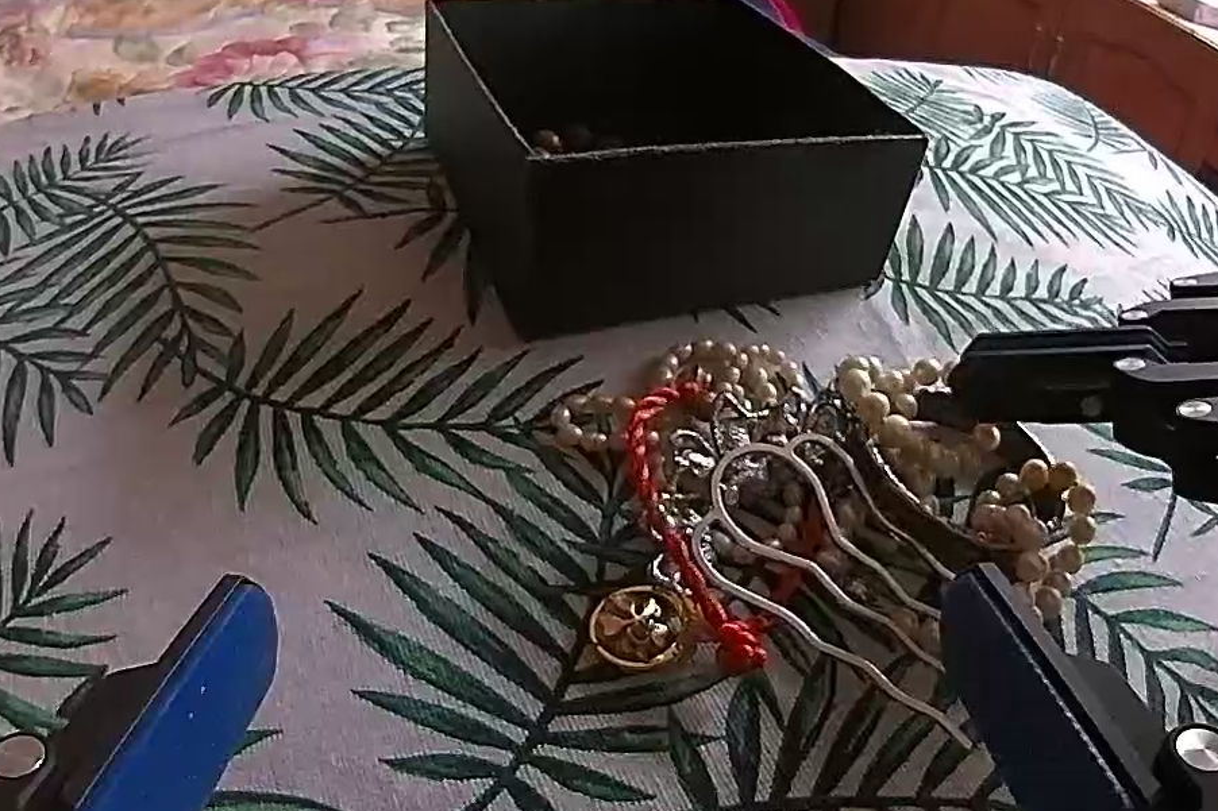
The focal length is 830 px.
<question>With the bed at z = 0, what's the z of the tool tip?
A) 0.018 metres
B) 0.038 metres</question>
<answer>B</answer>
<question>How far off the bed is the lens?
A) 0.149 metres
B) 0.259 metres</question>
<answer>A</answer>
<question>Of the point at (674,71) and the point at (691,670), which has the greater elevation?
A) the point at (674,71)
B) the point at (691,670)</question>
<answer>A</answer>
